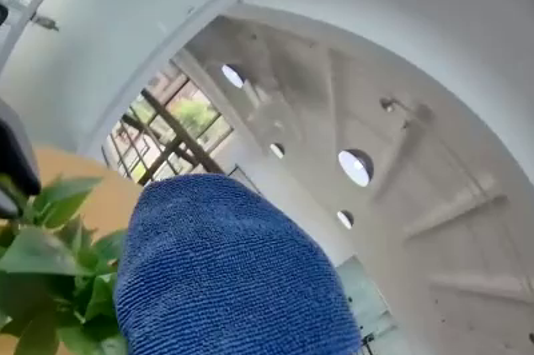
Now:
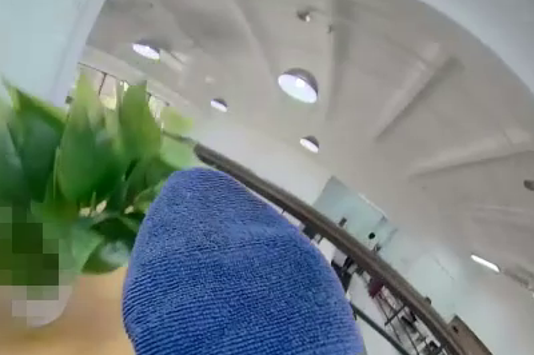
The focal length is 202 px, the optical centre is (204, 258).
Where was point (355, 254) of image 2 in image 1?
hidden
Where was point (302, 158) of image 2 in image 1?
[334, 228]
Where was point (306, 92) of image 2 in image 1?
[360, 175]
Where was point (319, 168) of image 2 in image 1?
[346, 243]
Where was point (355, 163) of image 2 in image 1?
[381, 253]
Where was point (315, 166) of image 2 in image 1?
[343, 240]
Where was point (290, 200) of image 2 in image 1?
hidden
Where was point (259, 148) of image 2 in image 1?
[298, 204]
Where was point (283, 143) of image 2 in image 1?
[322, 208]
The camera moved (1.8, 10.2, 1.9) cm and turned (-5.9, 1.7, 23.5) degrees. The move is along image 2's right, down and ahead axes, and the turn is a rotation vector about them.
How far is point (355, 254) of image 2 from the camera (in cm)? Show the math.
Match in image 1: hidden, so can't triangulate
Depth ≈ 71.5 cm
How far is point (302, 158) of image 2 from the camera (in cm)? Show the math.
Match in image 1: (334, 228)
Lens distortion: too large to triangulate
Depth ≈ 442.6 cm
